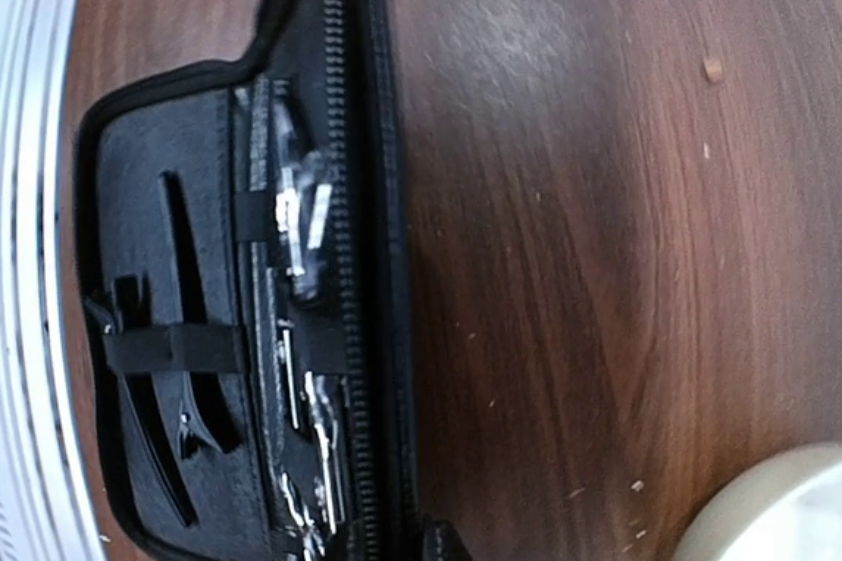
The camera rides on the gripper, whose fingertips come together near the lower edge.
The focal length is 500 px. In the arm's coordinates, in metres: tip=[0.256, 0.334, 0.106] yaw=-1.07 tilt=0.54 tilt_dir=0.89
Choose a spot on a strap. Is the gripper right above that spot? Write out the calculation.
Strap: pixel (175, 347)
Spot straight below the gripper: (394, 541)
Gap right in the image ≈ -0.099 m
Gap up in the image ≈ 0.035 m
Image right, in the arm's axes = (cos(yaw), sin(yaw)) = (cos(-1.07), sin(-1.07)) = (0.480, -0.877)
Image up, in the arm's axes = (-sin(yaw), cos(yaw)) = (0.877, 0.480)
Move = gap right × image right + gap up × image up = -0.099 × (0.480, -0.877) + 0.035 × (0.877, 0.480) = (-0.017, 0.104) m
Target = tip + move = (0.256, 0.334) + (-0.017, 0.104) = (0.239, 0.438) m
Length of the move = √((-0.017)² + 0.104²) = 0.105 m
Lined up (within 0.02 m)? 0.105 ≥ 0.02, so no
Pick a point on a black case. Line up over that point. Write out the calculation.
Black case: pixel (207, 320)
Spot straight below the gripper: (394, 541)
Gap right in the image ≈ -0.086 m
Gap up in the image ≈ 0.046 m
Image right, in the arm's axes = (cos(yaw), sin(yaw)) = (cos(-1.07), sin(-1.07)) = (0.480, -0.877)
Image up, in the arm's axes = (-sin(yaw), cos(yaw)) = (0.877, 0.480)
Move = gap right × image right + gap up × image up = -0.086 × (0.480, -0.877) + 0.046 × (0.877, 0.480) = (-0.001, 0.098) m
Target = tip + move = (0.256, 0.334) + (-0.001, 0.098) = (0.255, 0.432) m
Length of the move = √((-0.001)² + 0.098²) = 0.098 m
Lined up before moving (within 0.02 m)? 0.098 ≥ 0.02, so no
